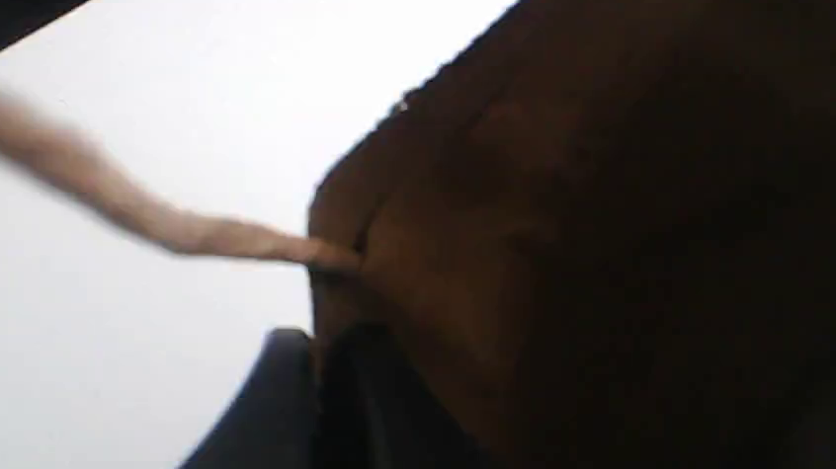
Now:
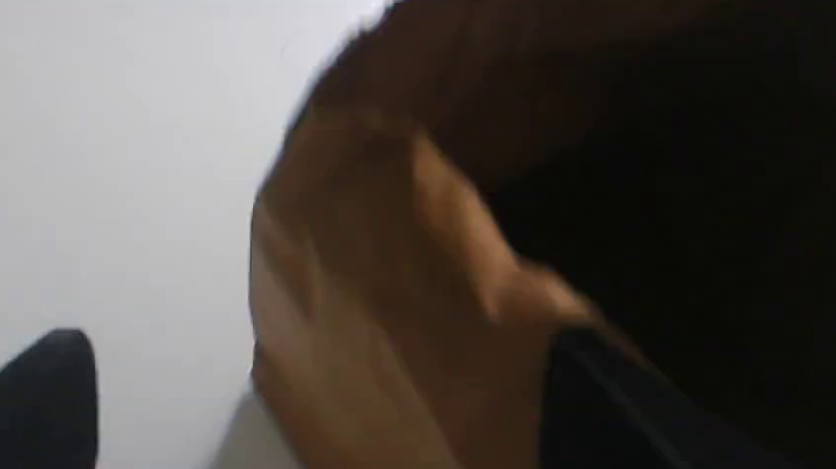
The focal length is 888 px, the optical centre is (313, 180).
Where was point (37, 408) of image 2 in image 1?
on the gripper
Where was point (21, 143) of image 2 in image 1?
[132, 188]
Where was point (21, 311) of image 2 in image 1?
[102, 378]
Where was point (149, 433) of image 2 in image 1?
out of view
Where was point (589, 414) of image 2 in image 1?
on the gripper
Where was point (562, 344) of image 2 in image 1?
on the gripper
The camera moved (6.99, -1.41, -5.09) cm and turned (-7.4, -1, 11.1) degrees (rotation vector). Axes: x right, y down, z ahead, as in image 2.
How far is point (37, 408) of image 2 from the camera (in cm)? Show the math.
Same point in image 1: it moves with the camera, so can't triangulate
Depth: about 9.5 cm
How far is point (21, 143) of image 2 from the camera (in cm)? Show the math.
Same point in image 1: (132, 188)
Lens distortion: small
Corrected for the turn = (132, 188) rotated by (7.4, 1, -11.1) degrees = (141, 107)
Shift in x = 141 - 21 = 120 px
Pixels from centre = 141 - 313 = -172 px
Depth = (focal length * move right - pixels from centre * move ahead) / shift = (888 * 6.99 - (-172) * (-5.09)) / 120 = (6207.12 - 875.48) / 120 = 5331.64 / 120 = 44.4 cm
